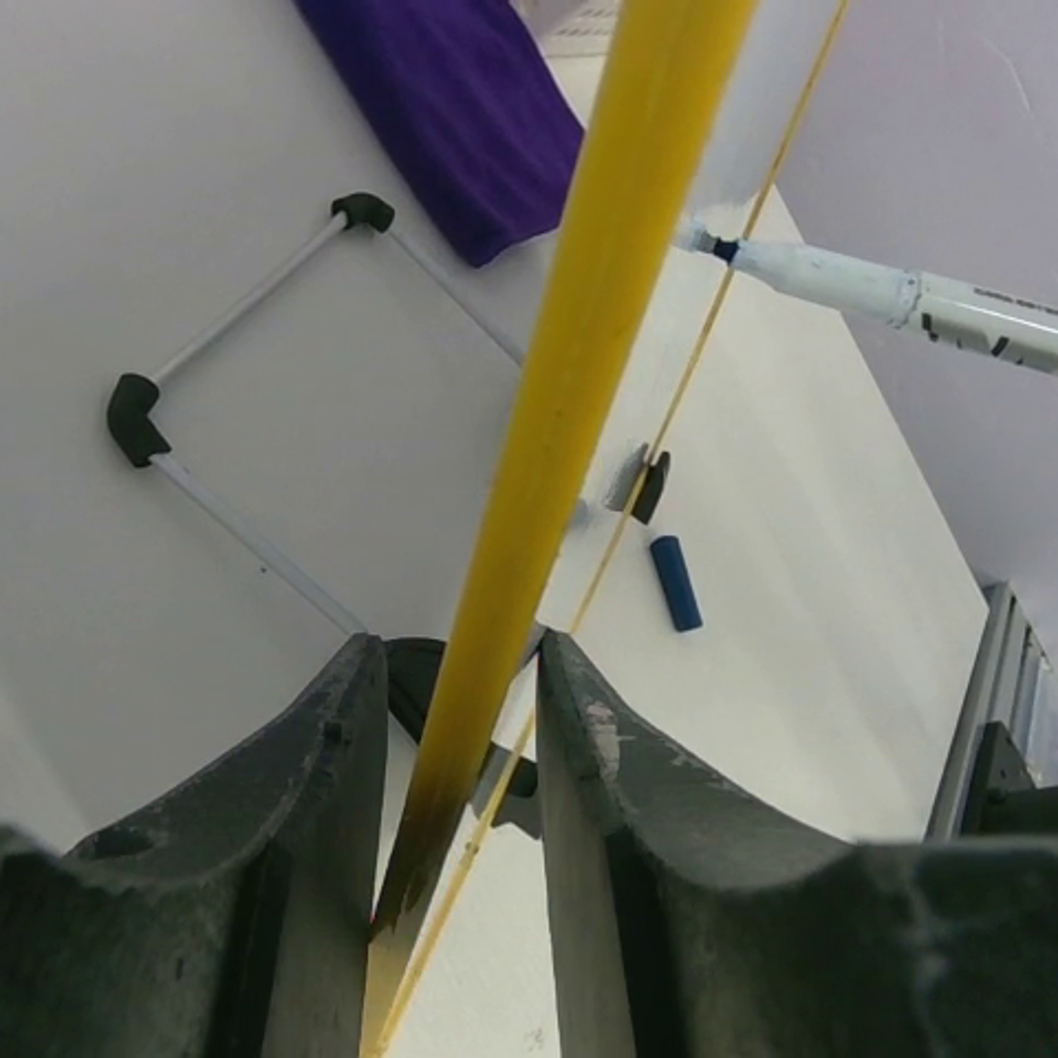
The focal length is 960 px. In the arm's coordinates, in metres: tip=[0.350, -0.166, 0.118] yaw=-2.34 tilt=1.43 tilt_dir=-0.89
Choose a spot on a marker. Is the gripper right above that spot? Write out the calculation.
Marker: pixel (973, 318)
Where the gripper would land: (144, 786)
Gap right in the image ≈ 0.042 m
Gap up in the image ≈ 0.045 m
Image right, in the arm's axes = (cos(yaw), sin(yaw)) = (cos(-2.34), sin(-2.34)) = (-0.696, -0.718)
Image up, in the arm's axes = (-sin(yaw), cos(yaw)) = (0.718, -0.696)
Move = gap right * image right + gap up * image up = 0.042 * (-0.696, -0.718) + 0.045 * (0.718, -0.696) = (0.003, -0.061) m
Goal = tip + move = (0.350, -0.166) + (0.003, -0.061) = (0.353, -0.227) m
Distance to move = sqrt(0.003^2 + (-0.061)^2) = 0.061 m
Lined up (within 0.02 m)? 0.061 >= 0.02, so no
